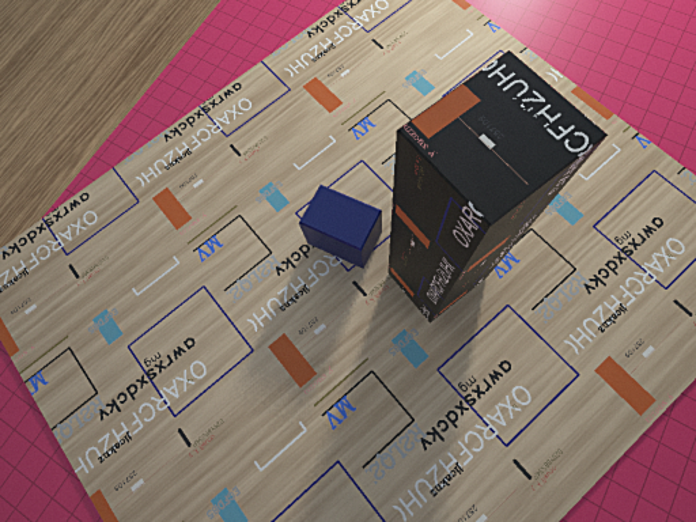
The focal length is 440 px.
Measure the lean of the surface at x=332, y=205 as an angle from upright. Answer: 90°
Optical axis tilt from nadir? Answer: 18°
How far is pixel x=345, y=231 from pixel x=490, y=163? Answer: 16.8 centimetres
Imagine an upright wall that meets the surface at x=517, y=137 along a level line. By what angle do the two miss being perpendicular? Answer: 0°
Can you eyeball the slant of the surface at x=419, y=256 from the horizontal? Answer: 90°
